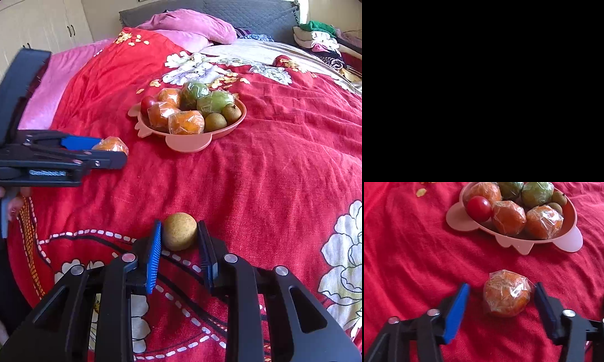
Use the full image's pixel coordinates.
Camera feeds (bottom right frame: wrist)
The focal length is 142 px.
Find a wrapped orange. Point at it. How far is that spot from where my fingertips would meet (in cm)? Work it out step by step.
Where the fingertips would meet: pixel (500, 288), depth ≈ 13.1 cm
Wrapped orange: pixel (506, 298), depth ≈ 9.8 cm
Ahead = object depth - fingertip depth = 9.8 - 13.1 = -3.3 cm
Right of the fingertips ≈ 0.4 cm
Down from the fingertips ≈ -0.1 cm
Distance = sqrt(ahead^2 + right^2 + down^2) = sqrt((-3.3)^2 + 0.4^2 + (-0.1)^2) = 3.3 cm
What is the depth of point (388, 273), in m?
0.115
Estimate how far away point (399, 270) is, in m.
0.115
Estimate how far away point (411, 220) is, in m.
0.141
